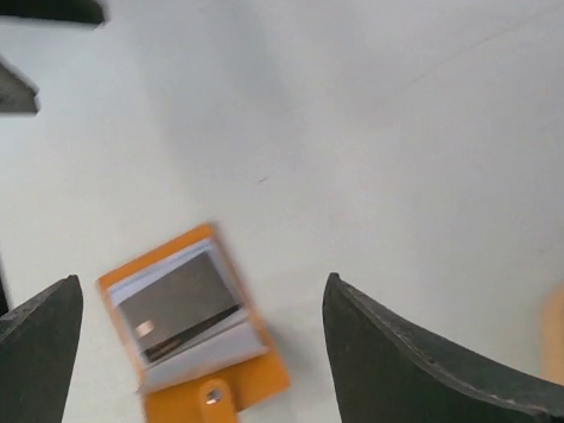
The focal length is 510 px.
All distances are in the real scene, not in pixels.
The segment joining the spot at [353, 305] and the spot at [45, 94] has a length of 424 millimeters.
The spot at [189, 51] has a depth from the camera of 461 millimeters.
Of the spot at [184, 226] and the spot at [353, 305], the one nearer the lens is the spot at [353, 305].
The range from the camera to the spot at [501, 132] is 440 millimeters.
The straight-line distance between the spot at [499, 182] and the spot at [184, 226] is 251 millimeters.
